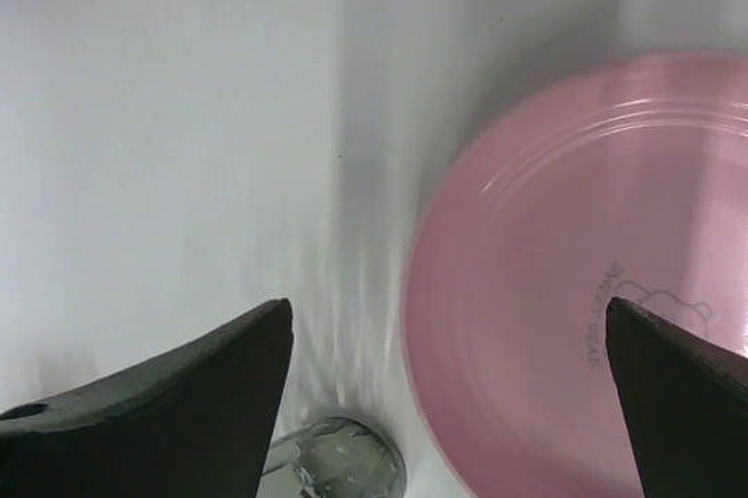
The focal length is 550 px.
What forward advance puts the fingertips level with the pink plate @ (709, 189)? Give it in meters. Roughly 0.06 meters.
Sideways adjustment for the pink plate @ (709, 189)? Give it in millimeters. 96 millimeters to the right.
